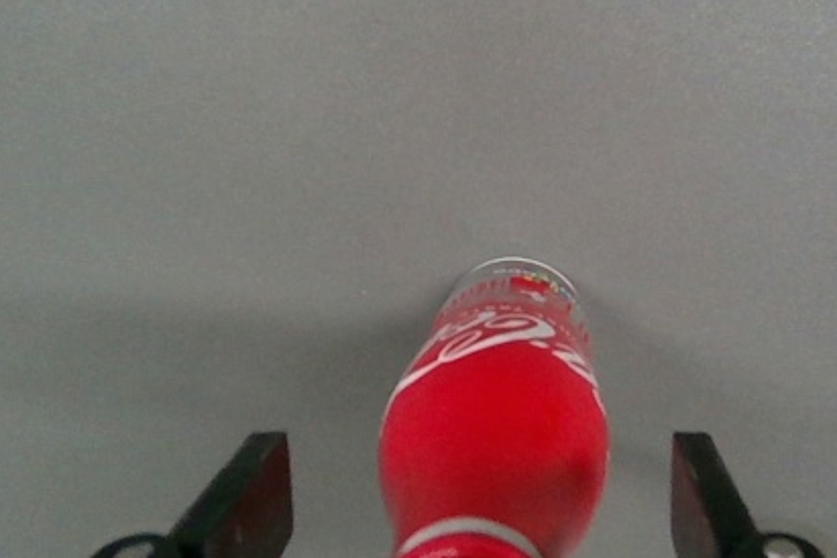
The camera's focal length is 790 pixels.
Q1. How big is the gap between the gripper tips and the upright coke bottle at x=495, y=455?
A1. About 1.1 centimetres

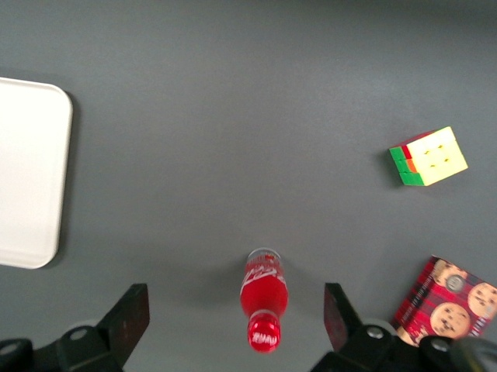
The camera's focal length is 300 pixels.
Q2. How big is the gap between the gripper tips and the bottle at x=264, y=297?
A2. About 14.8 centimetres

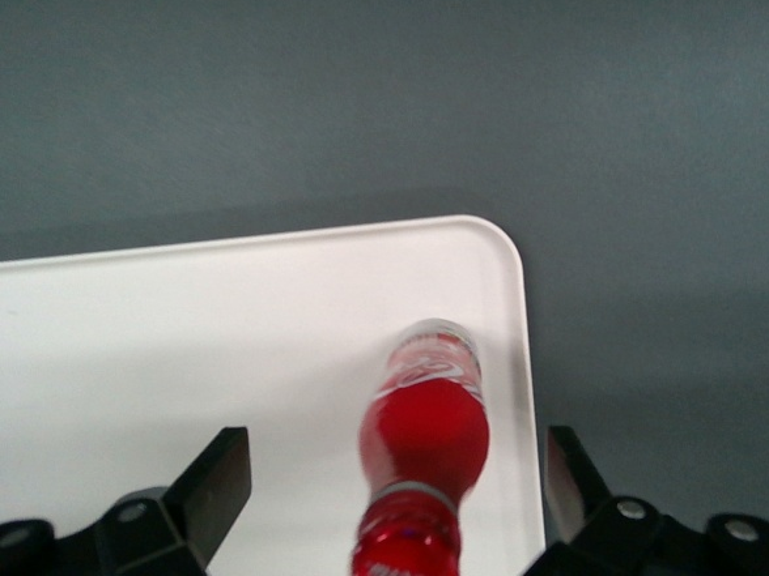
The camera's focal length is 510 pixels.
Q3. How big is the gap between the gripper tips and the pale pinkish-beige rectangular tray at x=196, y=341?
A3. About 21.6 centimetres

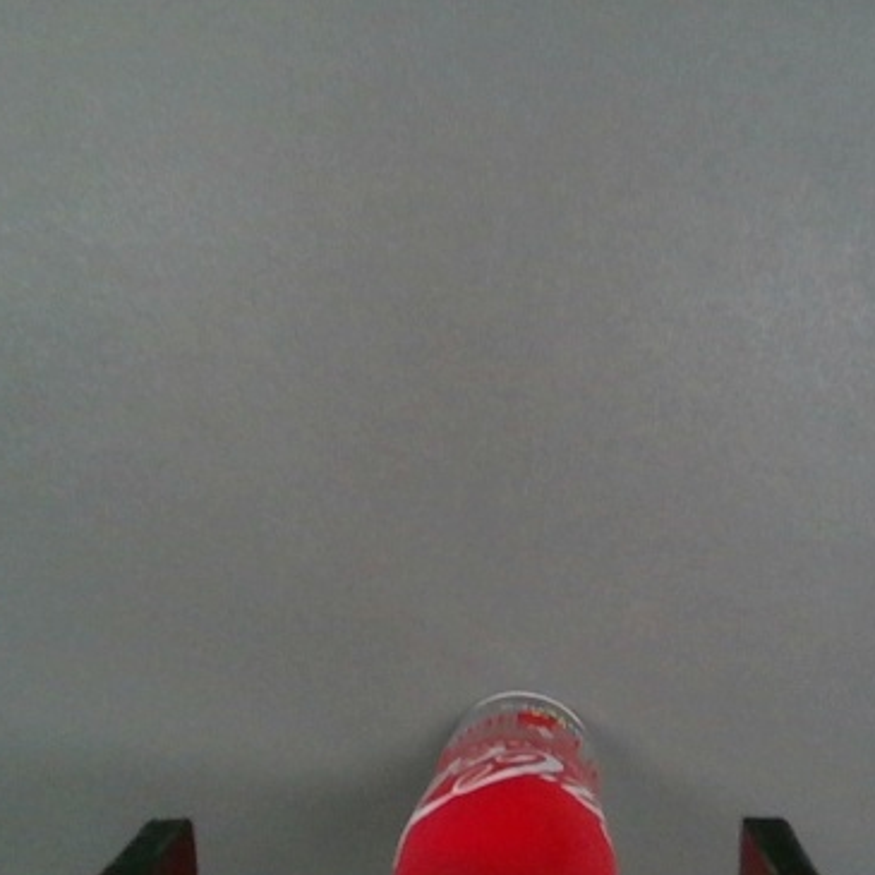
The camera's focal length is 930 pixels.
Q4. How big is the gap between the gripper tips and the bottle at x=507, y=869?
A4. About 3.8 centimetres

